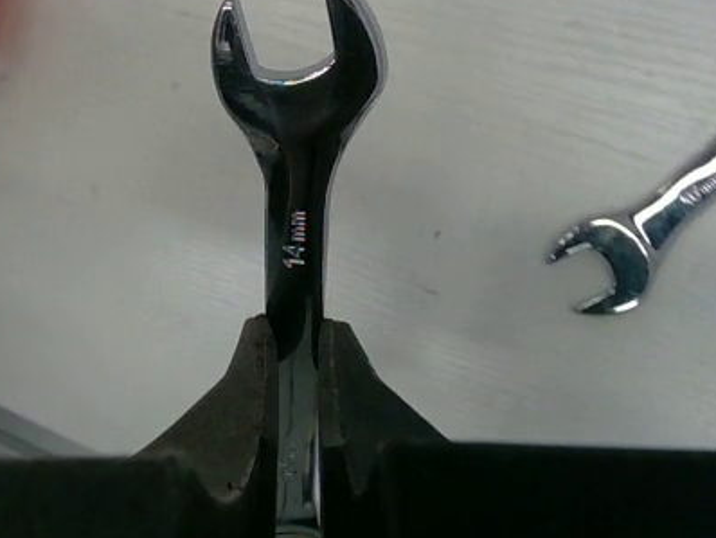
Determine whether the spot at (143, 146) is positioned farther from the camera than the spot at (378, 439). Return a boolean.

True

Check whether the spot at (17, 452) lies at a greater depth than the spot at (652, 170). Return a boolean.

True

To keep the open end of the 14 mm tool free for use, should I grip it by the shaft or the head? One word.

Shaft

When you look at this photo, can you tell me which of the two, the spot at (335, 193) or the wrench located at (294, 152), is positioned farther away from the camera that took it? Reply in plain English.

The spot at (335, 193) is deeper.

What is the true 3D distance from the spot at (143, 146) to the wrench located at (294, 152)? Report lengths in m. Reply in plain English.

Close to 0.177 meters.

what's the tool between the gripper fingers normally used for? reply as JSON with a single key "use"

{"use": "tightening and loosening nuts and bolts"}

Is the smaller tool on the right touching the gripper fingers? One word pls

No

